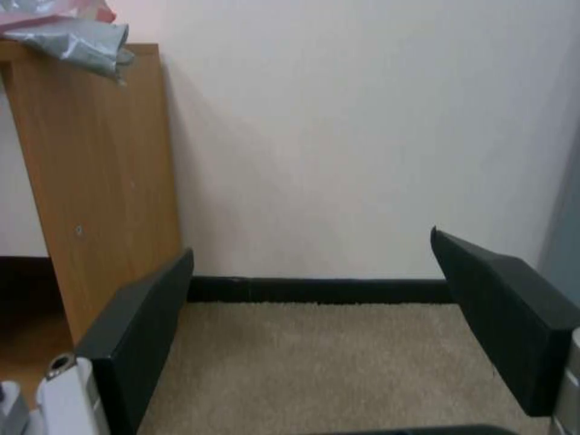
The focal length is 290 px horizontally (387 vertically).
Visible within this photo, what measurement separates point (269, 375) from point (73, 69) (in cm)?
48.2

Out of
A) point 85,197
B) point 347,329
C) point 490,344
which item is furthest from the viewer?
point 347,329

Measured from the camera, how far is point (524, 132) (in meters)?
0.597

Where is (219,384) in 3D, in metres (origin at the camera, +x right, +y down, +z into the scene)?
(-0.137, 0.239, 0.558)

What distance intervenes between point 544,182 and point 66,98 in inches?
33.66

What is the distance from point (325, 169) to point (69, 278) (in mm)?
456

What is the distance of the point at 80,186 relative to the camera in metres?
0.349

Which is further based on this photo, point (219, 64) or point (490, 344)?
point (219, 64)

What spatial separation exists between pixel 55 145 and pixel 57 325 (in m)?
0.356

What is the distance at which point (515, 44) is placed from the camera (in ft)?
1.800

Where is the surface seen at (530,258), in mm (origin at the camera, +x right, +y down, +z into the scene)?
(562, 71, 684)

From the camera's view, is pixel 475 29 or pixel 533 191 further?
pixel 533 191

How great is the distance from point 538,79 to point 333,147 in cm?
40.4

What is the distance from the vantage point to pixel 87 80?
35.9 centimetres

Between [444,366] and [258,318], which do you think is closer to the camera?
[444,366]

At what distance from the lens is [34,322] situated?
54.4cm

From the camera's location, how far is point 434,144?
1.990 ft

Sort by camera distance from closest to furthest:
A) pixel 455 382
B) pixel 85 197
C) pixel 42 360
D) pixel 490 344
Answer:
pixel 490 344, pixel 85 197, pixel 42 360, pixel 455 382

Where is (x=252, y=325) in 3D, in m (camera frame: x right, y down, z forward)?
(-0.087, 0.184, 0.667)

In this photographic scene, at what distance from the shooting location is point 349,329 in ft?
2.178

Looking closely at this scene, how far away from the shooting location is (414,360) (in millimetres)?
602

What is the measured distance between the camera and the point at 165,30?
54.5 cm

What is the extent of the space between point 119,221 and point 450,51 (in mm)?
616
